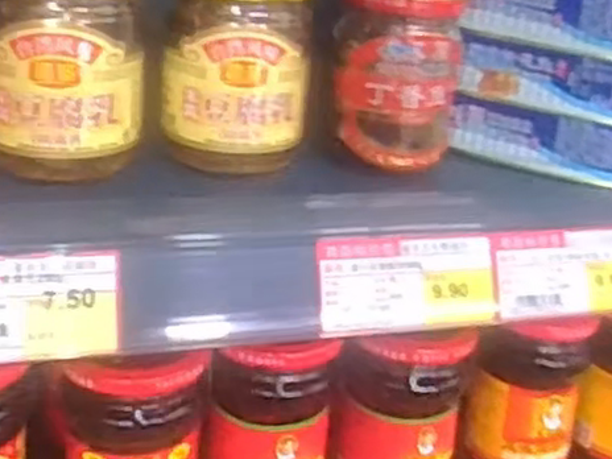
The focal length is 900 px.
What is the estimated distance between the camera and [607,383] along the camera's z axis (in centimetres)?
48.9

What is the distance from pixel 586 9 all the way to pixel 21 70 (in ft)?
0.850

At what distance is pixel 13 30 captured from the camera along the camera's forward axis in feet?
1.158

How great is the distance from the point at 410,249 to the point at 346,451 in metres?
0.138

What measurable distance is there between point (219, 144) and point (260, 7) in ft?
0.209

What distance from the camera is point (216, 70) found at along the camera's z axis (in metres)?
0.385

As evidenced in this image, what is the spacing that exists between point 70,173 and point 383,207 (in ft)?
0.594

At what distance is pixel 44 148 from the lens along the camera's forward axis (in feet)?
1.214

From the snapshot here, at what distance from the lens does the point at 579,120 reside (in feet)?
1.442

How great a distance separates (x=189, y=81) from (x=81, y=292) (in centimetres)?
10.9

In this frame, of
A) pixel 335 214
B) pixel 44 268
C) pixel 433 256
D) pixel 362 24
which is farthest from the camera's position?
pixel 335 214

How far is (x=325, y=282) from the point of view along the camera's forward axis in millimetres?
363

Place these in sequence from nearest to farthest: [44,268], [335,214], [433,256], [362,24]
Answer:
1. [44,268]
2. [433,256]
3. [362,24]
4. [335,214]

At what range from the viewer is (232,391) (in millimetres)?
422

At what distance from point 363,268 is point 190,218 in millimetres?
136

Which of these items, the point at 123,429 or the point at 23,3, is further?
the point at 123,429

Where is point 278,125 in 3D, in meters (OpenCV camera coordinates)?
(-0.012, -0.047, 0.403)

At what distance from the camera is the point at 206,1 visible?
38.8cm

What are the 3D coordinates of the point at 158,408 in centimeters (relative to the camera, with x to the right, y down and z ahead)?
(-6.4, 7.7, 40.6)

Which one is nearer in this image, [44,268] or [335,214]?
[44,268]

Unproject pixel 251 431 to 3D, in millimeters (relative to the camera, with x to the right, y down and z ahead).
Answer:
(-25, 93, 432)

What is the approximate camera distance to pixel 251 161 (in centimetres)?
41.2

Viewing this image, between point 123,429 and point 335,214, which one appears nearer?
point 123,429
